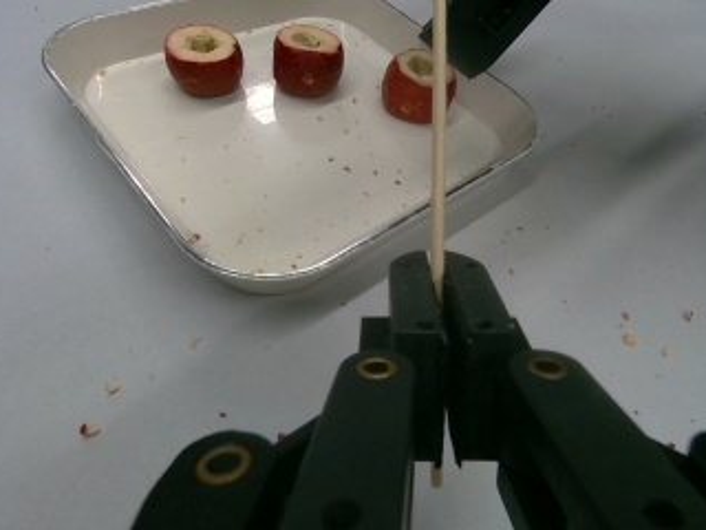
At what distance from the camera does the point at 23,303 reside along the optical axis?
0.456ft

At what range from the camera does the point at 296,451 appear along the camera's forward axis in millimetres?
64

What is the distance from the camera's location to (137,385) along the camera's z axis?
12.8 cm

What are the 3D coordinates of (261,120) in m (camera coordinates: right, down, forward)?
(-0.036, -0.058, 0.193)

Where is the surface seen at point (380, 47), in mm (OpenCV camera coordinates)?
(14, -109, 239)

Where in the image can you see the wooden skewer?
(437,144)

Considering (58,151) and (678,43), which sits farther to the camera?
(678,43)

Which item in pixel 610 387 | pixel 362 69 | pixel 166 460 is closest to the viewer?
pixel 166 460

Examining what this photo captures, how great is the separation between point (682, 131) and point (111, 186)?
0.864 feet

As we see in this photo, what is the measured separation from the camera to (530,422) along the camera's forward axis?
60mm

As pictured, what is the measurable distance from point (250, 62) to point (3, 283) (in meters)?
0.13

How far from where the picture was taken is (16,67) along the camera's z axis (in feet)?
0.66

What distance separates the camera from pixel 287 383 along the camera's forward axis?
132mm

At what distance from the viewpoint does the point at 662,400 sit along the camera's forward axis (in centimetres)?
14.1

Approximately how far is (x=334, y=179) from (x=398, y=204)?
2.5cm

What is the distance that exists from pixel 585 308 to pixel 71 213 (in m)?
0.17

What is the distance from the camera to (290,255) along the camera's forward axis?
0.16m

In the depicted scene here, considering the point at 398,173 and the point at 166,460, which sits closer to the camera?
the point at 166,460
